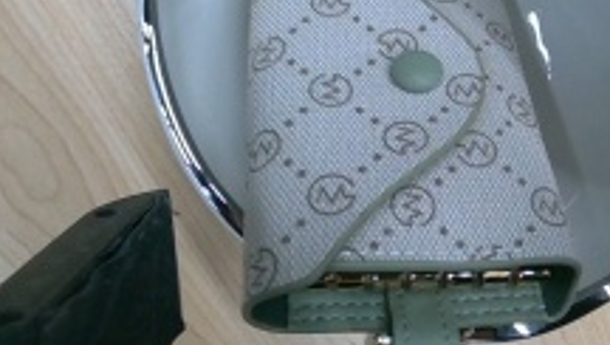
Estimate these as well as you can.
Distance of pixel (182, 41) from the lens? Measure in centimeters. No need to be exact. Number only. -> 13
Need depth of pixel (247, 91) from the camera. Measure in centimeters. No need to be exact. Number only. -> 13
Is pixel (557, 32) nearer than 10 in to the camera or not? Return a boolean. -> true
